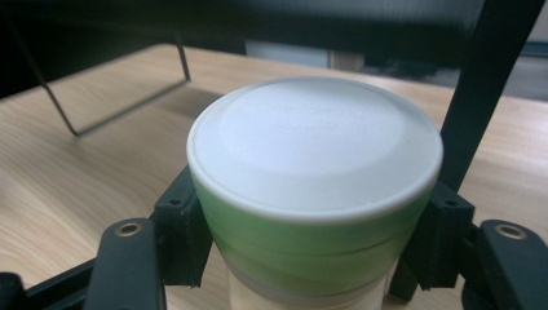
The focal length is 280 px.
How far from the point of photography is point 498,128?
0.304m

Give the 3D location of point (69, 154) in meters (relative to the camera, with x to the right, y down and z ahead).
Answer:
(-0.234, -0.002, 0.320)

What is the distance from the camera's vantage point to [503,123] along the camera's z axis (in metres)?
0.312

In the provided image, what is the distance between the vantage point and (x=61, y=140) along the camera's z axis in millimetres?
347

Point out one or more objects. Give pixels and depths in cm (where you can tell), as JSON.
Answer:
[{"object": "white lid", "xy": [317, 147], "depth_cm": 5.8}, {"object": "green band", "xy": [310, 238]}]

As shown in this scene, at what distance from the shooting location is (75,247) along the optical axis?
0.217 metres

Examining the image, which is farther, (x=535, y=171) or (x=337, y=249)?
(x=535, y=171)

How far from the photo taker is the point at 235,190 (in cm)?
5.0

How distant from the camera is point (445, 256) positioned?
0.070 metres

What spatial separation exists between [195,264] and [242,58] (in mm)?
523

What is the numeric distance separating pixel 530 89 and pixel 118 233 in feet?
6.406

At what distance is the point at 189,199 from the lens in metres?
0.073

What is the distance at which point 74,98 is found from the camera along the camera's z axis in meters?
0.446

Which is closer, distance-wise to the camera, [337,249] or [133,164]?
[337,249]

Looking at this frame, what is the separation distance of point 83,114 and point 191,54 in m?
0.262

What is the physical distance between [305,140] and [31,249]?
0.262 m

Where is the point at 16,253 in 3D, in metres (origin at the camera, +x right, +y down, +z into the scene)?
(-0.199, 0.076, 0.216)

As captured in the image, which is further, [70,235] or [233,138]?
[70,235]
